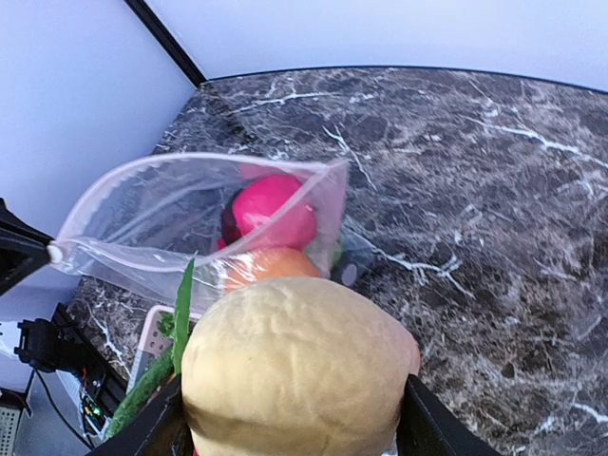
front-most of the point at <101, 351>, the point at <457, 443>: point at <457, 443>
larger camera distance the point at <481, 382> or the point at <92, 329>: point at <92, 329>
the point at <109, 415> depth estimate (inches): 17
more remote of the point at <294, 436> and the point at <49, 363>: point at <49, 363>
